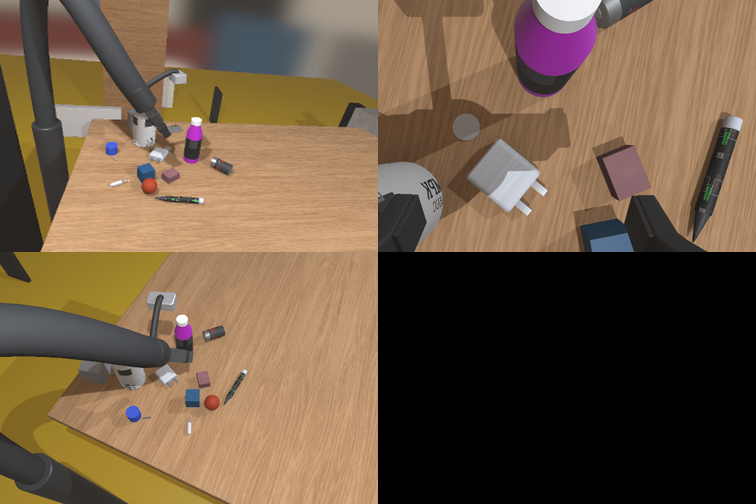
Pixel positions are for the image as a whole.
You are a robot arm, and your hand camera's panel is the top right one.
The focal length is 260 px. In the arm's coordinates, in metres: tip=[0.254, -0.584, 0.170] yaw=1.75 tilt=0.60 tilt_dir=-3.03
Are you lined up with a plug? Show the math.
Plug: pixel (505, 177)
Where the gripper would land if lowered vertically: (523, 179)
Error right in the image ≈ -0.016 m
Error up in the image ≈ 0.002 m
Image right, in the arm's axes = (cos(yaw), sin(yaw)) = (cos(1.75), sin(1.75)) = (-0.178, 0.984)
Image up, in the arm's axes = (-sin(yaw), cos(yaw)) = (-0.984, -0.178)
Move = error right * image right + error up * image up = -0.016 * (-0.178, 0.984) + 0.002 * (-0.984, -0.178) = (0.001, -0.016) m
New position = tip + move = (0.254, -0.584) + (0.001, -0.016) = (0.255, -0.600) m
Length of the move = sqrt(0.001^2 + (-0.016)^2) = 0.016 m
Lined up (within 0.02 m)? 0.016 < 0.02, so yes
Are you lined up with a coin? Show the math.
Coin: pixel (466, 126)
Where the gripper would land if lowered vertically: (523, 179)
Error right in the image ≈ -0.054 m
Error up in the image ≈ 0.045 m
Image right, in the arm's axes = (cos(yaw), sin(yaw)) = (cos(1.75), sin(1.75)) = (-0.178, 0.984)
Image up, in the arm's axes = (-sin(yaw), cos(yaw)) = (-0.984, -0.178)
Move = error right * image right + error up * image up = -0.054 * (-0.178, 0.984) + 0.045 * (-0.984, -0.178) = (-0.035, -0.061) m
New position = tip + move = (0.254, -0.584) + (-0.035, -0.061) = (0.219, -0.645) m
Length of the move = sqrt((-0.035)^2 + (-0.061)^2) = 0.070 m
Lined up (within 0.02 m)? 0.070 >= 0.02, so no
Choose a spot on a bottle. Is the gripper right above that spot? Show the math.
Bottle: pixel (553, 42)
Where the gripper would land if lowered vertically: (523, 179)
Error right in the image ≈ 0.013 m
Error up in the image ≈ 0.083 m
Image right, in the arm's axes = (cos(yaw), sin(yaw)) = (cos(1.75), sin(1.75)) = (-0.178, 0.984)
Image up, in the arm's axes = (-sin(yaw), cos(yaw)) = (-0.984, -0.178)
Move = error right * image right + error up * image up = 0.013 * (-0.178, 0.984) + 0.083 * (-0.984, -0.178) = (-0.084, -0.002) m
New position = tip + move = (0.254, -0.584) + (-0.084, -0.002) = (0.170, -0.586) m
Length of the move = sqrt((-0.084)^2 + (-0.002)^2) = 0.084 m
Lined up (within 0.02 m)? 0.084 >= 0.02, so no
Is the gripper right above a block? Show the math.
Block: pixel (606, 237)
Where the gripper would land if lowered vertically: (523, 179)
Error right in the image ≈ 0.065 m
Error up in the image ≈ -0.043 m
Image right, in the arm's axes = (cos(yaw), sin(yaw)) = (cos(1.75), sin(1.75)) = (-0.178, 0.984)
Image up, in the arm's axes = (-sin(yaw), cos(yaw)) = (-0.984, -0.178)
Move = error right * image right + error up * image up = 0.065 * (-0.178, 0.984) + (-0.043) * (-0.984, -0.178) = (0.031, 0.072) m
New position = tip + move = (0.254, -0.584) + (0.031, 0.072) = (0.285, -0.512) m
Length of the move = sqrt(0.031^2 + 0.072^2) = 0.078 m
Lined up (within 0.02 m)? 0.078 >= 0.02, so no
